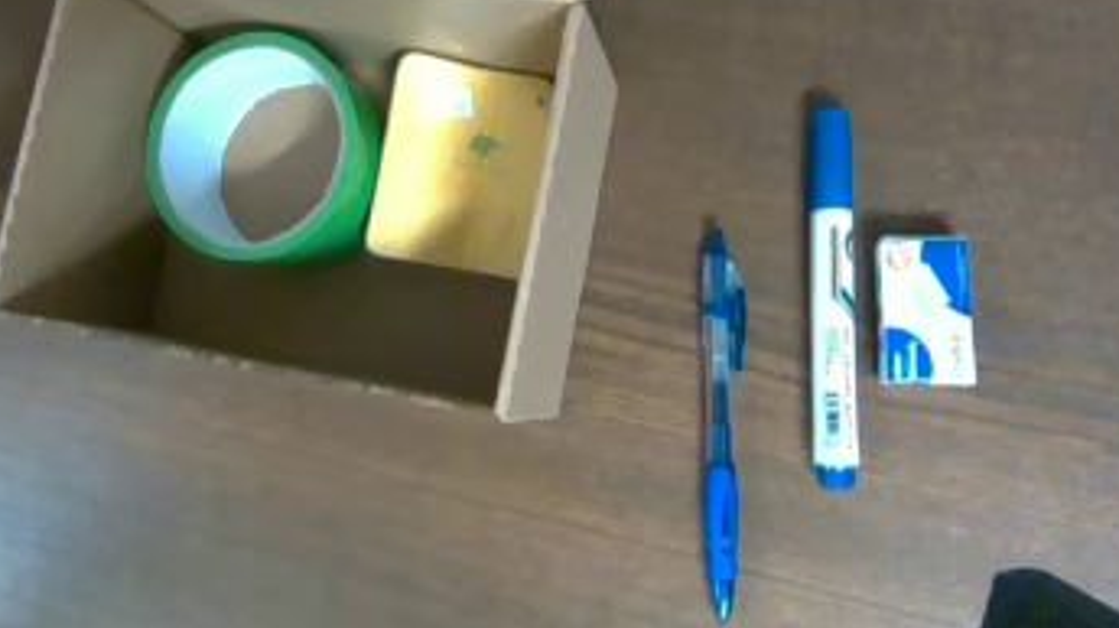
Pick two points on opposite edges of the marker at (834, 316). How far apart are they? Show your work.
Physical size ≈ 14.0 cm
Edge pixels: (834, 105), (834, 489)
Size in pixels = 489 − 105 = 384 px
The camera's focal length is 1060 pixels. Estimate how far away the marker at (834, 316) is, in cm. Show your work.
Distance from the camera = focal length × physical size / size in pixels = 1060 × 14.0 / 384 = 38.6 cm
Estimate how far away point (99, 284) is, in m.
0.426
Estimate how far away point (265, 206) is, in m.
0.454
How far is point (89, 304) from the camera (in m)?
0.421
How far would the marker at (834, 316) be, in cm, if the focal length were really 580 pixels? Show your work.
Distance from the camera = focal length × physical size / size in pixels = 580 × 14.0 / 384 = 21.1 cm
